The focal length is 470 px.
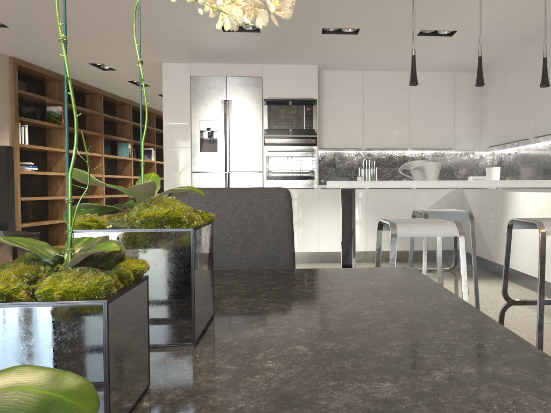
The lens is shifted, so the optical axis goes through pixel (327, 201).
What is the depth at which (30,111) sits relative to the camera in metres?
6.17

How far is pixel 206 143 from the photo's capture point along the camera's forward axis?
5.96 m

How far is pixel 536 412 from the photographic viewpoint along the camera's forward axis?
42cm

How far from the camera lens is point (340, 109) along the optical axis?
6.21 m

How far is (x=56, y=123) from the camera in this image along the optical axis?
6.36 meters

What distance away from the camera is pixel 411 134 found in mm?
6291

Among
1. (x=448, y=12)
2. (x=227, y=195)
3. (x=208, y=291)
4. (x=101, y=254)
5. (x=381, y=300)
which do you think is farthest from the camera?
(x=448, y=12)

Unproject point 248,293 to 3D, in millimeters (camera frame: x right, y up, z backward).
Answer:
(-151, -176, -908)

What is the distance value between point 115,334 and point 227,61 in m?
5.74

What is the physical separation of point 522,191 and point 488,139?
1.76 m

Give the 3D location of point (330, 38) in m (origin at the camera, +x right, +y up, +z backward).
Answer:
(0.03, 1.68, -4.89)

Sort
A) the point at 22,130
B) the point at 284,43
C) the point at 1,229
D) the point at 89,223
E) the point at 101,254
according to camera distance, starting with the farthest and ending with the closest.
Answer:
the point at 22,130 → the point at 284,43 → the point at 1,229 → the point at 89,223 → the point at 101,254

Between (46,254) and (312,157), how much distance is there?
5.57 m

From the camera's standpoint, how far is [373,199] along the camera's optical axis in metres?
6.02

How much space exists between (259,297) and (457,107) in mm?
5941

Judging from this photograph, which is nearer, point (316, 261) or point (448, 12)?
point (448, 12)

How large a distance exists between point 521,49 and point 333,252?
3.22 metres

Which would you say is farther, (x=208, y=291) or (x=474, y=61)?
(x=474, y=61)

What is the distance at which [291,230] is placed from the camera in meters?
1.45

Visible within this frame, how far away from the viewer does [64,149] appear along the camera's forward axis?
646 centimetres

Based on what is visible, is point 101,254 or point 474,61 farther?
point 474,61

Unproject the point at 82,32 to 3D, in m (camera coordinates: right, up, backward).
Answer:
(-2.41, 1.67, -4.65)

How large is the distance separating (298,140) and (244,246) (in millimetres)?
4618
